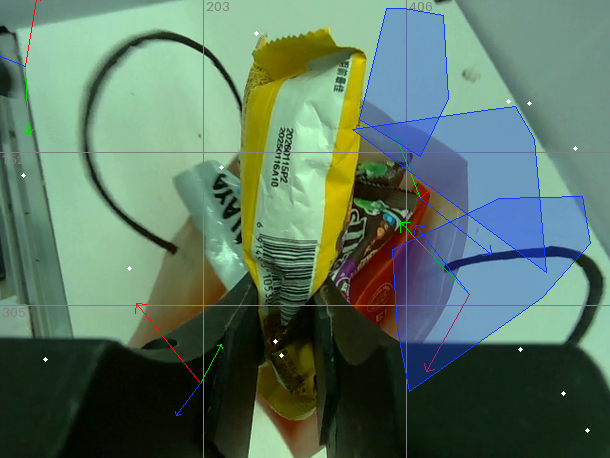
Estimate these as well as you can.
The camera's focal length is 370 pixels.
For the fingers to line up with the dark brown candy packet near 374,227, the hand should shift 2.0 in right.
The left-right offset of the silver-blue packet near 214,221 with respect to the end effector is 1.8 in left.
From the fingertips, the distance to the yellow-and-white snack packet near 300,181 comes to 2.2 in.
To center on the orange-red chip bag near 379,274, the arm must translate right.
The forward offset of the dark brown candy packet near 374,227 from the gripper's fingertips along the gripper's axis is 2.9 in.
